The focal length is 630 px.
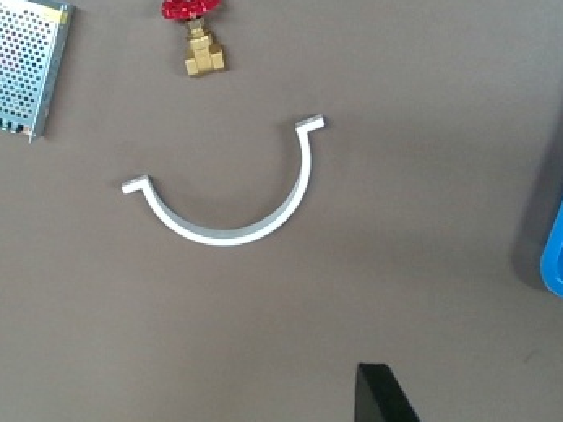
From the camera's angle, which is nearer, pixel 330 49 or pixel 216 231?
pixel 330 49

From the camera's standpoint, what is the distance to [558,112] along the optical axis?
60.6cm

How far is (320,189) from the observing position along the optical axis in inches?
24.24

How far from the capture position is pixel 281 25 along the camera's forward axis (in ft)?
1.86

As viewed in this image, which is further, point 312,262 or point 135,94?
point 312,262

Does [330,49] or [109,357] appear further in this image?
[109,357]

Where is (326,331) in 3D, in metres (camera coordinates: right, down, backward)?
(0.044, 0.121, -0.661)

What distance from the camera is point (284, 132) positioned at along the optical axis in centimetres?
59.8

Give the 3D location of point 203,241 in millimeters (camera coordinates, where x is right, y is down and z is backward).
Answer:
(-76, 28, -605)

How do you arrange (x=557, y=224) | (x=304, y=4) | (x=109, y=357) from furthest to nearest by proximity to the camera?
(x=109, y=357) > (x=557, y=224) > (x=304, y=4)

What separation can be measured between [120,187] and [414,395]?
0.37 meters

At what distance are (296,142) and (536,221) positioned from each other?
0.802 feet

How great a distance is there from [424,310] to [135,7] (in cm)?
41.0

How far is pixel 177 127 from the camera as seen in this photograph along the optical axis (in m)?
0.59

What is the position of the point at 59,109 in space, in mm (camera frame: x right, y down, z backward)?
(-214, -97, -580)

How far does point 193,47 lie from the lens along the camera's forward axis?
546 millimetres

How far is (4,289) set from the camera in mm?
631

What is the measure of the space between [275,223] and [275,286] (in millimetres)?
78

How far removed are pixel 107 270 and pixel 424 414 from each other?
362 millimetres

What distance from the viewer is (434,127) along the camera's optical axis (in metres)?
0.60

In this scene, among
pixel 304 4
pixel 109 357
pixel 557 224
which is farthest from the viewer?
pixel 109 357

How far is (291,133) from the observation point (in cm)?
59.9

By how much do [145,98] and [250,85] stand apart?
10.1 cm
